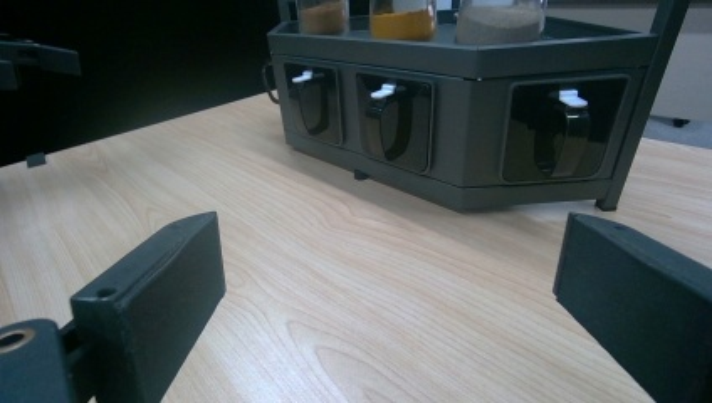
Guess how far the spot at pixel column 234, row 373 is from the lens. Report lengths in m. 0.212 m
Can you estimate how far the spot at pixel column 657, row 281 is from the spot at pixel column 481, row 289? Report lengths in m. 0.198 m
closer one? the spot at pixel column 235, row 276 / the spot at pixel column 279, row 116 the spot at pixel column 235, row 276
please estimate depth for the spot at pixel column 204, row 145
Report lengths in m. 0.561 m
